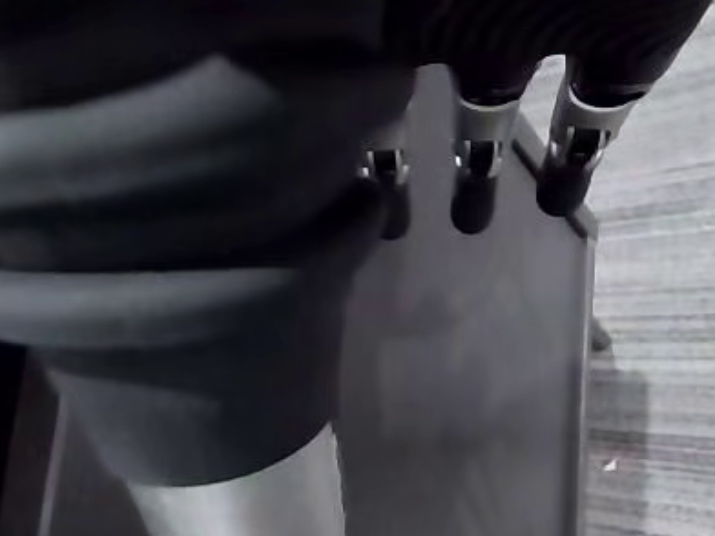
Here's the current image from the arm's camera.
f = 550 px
[request] From the camera, how far is the spot at 190,518? Tell me briefly.
[reply] I'd estimate 6.3 cm.
[request] Of the spot at 582,163 and the spot at 648,104, which has the smaller depth? Tell me briefly.
[reply] Should be the spot at 582,163.
[request] Looking at this photo, is the spot at 493,163 farther from the camera than the spot at 621,330?
[reply] Nope
[request] Give me the depth of the spot at 701,77. Tell me briefly.
[reply] I'd say 62.4 cm.
[request] Kindly provide the distance between the spot at 701,77 and the spot at 190,518. Tell me briefly.
[reply] Close to 73.1 cm.
